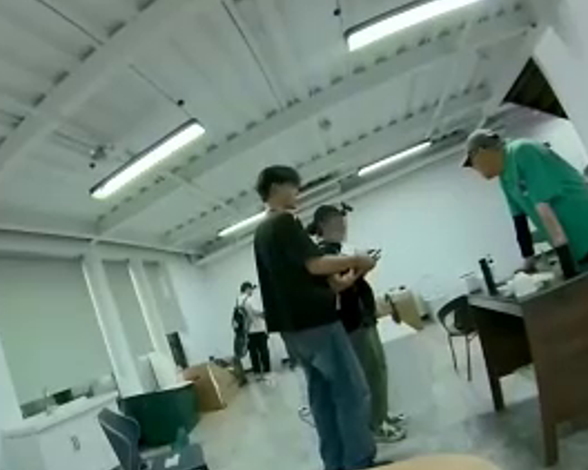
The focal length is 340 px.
> Give me the depth of pixel x=297, y=448. In meters, please.
2.26
> Tell me the distance from the camera to pixel x=439, y=83. In meters, please.
4.30
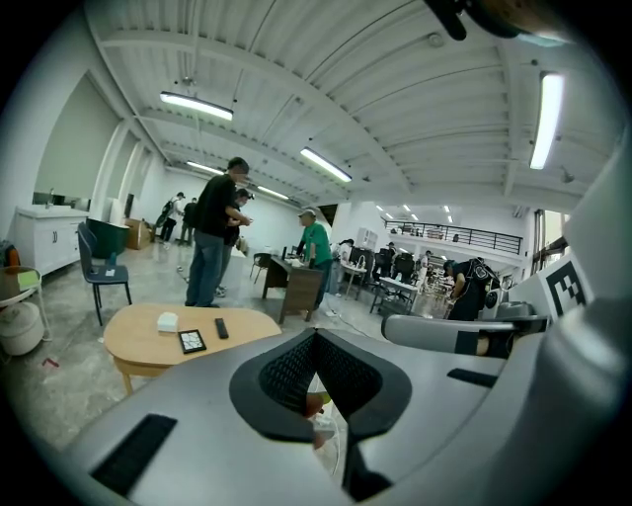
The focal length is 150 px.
> Give me the depth of pixel x=175, y=281. In meters, please.
1.83
> Tell me the distance from the camera to the brown desk at x=295, y=288. In meters, please.
1.73
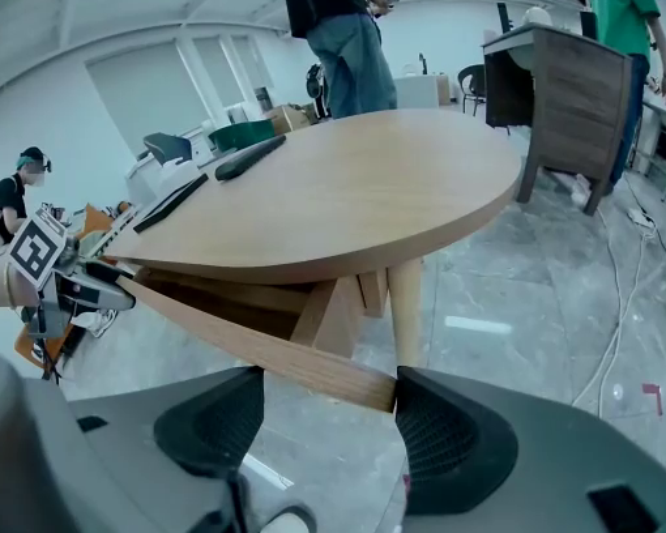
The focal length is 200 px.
> Give me the depth of pixel x=246, y=99. In meters, please.
3.04
> Tell me the distance from the camera to pixel x=406, y=224. In meters, please.
0.09
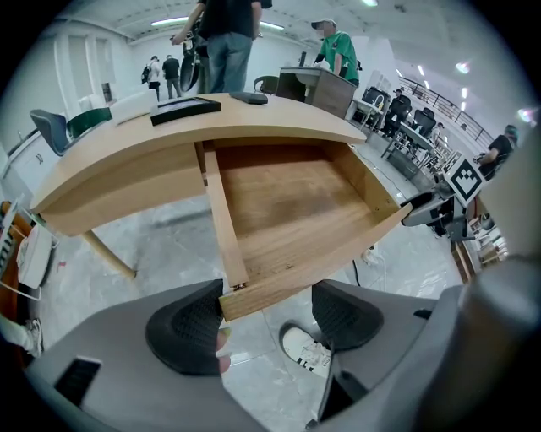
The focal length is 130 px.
> Give me the depth of pixel x=150, y=204. In meters, please.
0.19
> Tell me the distance from the camera to pixel x=177, y=171. In meters, please.
0.17
